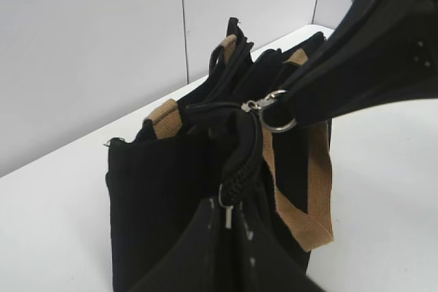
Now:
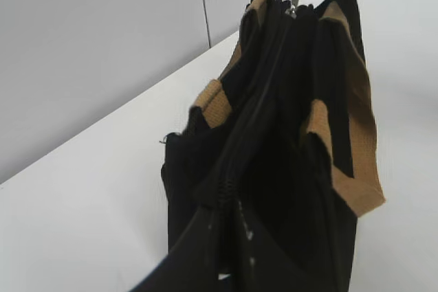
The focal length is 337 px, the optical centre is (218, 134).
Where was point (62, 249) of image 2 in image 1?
[7, 271]
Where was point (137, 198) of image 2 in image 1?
[94, 222]
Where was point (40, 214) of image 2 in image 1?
out of view
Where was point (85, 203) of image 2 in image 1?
[39, 224]
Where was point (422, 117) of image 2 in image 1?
[382, 163]
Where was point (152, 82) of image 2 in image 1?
[127, 110]
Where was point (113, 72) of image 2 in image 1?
[88, 96]
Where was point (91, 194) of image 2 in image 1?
[46, 216]
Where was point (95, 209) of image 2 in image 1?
[48, 231]
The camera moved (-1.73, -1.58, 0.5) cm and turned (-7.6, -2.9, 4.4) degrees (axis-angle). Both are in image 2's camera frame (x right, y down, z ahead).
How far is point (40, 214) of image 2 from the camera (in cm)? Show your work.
Match in image 1: out of view, so can't triangulate
Depth ≈ 35.9 cm
